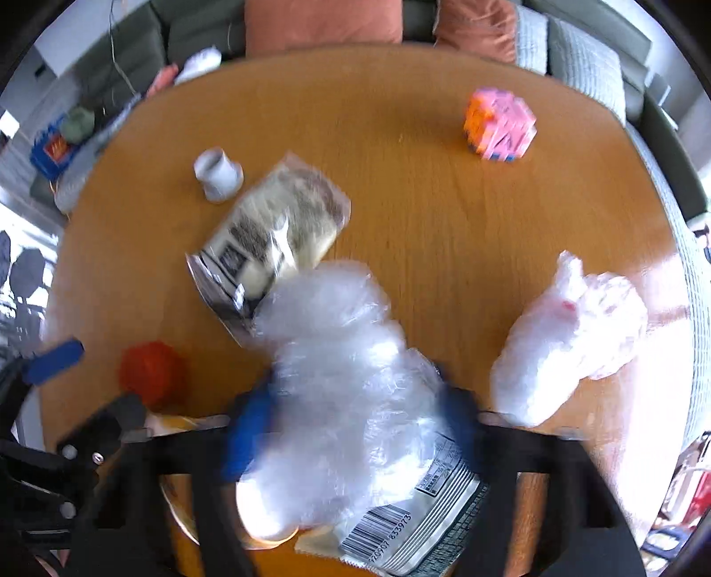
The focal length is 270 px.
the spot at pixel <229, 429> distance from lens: 2.8in
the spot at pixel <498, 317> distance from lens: 5.2in
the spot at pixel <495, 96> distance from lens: 5.0in
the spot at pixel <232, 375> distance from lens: 5.3in
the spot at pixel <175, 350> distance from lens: 5.6in
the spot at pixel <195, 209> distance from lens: 6.6in
